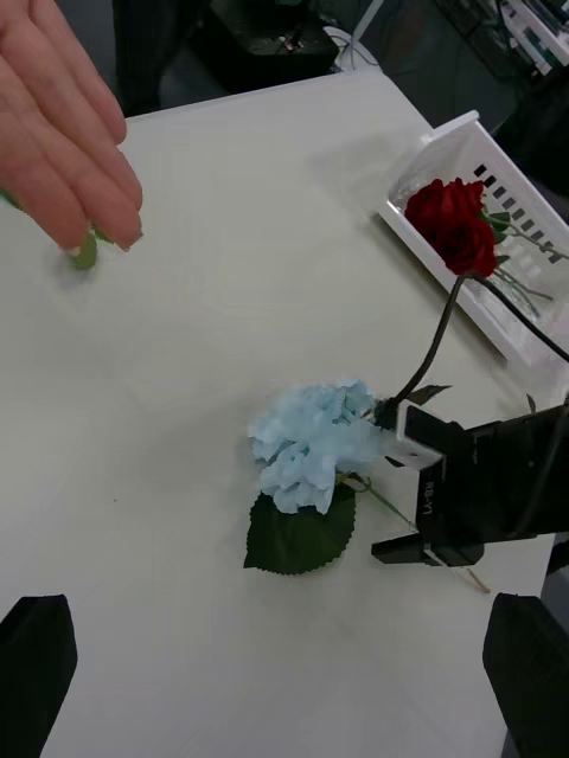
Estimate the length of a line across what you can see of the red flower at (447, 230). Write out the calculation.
Physical span ≈ 9.4 cm
Edges: (423, 235), (487, 223)
Span in the image = √((487 - 423)² + (235 - 223)²) = 65 px
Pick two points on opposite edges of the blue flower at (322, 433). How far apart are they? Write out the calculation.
Physical span ≈ 12.8 cm
Edges: (264, 492), (367, 389)
Span in the image = √((367 - 264)² + (492 - 389)²) = 146 px
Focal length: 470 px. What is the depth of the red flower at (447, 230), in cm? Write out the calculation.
Depth = focal length · physical span / span in the image = 470 · 9.4 / 65 = 68.0 cm
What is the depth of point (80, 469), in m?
0.344
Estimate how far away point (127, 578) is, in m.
0.330
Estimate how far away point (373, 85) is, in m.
0.894
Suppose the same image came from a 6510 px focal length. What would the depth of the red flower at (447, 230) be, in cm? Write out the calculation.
Depth = focal length · physical span / span in the image = 6510 · 9.4 / 65 = 941.4 cm
